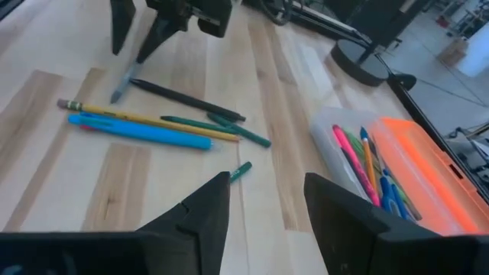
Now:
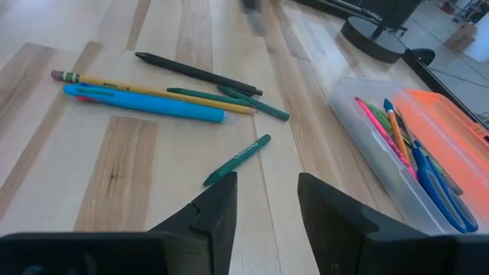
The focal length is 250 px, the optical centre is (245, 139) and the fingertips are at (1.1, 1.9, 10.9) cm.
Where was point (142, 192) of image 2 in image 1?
[134, 216]
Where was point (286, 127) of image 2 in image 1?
[268, 153]
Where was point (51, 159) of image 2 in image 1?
[56, 184]
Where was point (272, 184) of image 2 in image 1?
[249, 210]
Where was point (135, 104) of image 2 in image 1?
[132, 132]
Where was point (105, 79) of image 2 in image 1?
[106, 108]
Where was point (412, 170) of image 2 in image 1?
[377, 198]
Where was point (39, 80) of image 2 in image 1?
[46, 108]
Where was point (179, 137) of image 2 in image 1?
[169, 164]
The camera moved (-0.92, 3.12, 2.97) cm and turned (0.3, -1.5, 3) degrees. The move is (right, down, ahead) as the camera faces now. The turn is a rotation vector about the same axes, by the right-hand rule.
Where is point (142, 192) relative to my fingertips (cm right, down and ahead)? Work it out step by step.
In image 1: (134, 216)
Lens distortion: small
Without the rotation = (134, 216) rotated by (-0.3, 1.5, -3) degrees = (146, 222)
Disparity in y = 222 − 192 = 30 px
Pixels from centre = 222 − 139 = 83 px
Depth = (focal length × move down − pixels from centre × move ahead) ÷ disparity = (250 × 3.12 − 83 × 2.97) ÷ 30 = (780 − 246.51) ÷ 30 = 533.49 ÷ 30 = 17.8 cm
Right of the camera = (x − centre x) × depth ÷ focal length = (142 − 245) × 17.8 ÷ 250 = -7.3 cm
Down from the camera = (y − centre y) × depth ÷ focal length = (192 − 139) × 17.8 ÷ 250 = 3.8 cm
Offset = (right, down, depth) − fingertips = (-7.3, 3.8, 17.8) − (1.1, 1.9, 10.9) = (-8.4, 1.9, 6.9) cm
Is that point where the fingertips would close? no
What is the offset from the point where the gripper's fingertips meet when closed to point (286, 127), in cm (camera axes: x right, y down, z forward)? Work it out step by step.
In image 1: (268, 153)
Lens distortion: small
Without the rotation = (268, 153) rotated by (-0.3, 1.5, -3) degrees = (275, 153)
Disparity in y = 153 − 127 = 26 px
Pixels from centre = 153 − 139 = 14 px
Depth = (focal length × move down − pixels from centre × move ahead) ÷ disparity = (250 × 3.12 − 14 × 2.97) ÷ 26 = (780 − 41.58) ÷ 26 = 738.42 ÷ 26 = 28.4 cm
Right of the camera = (x − centre x) × depth ÷ focal length = (286 − 245) × 28.4 ÷ 250 = 4.7 cm
Down from the camera = (y − centre y) × depth ÷ focal length = (127 − 139) × 28.4 ÷ 250 = -1.4 cm
Offset = (right, down, depth) − fingertips = (4.7, -1.4, 28.4) − (1.1, 1.9, 10.9) = (3.6, -3.3, 17.5) cm
Is that point where the fingertips would close? no
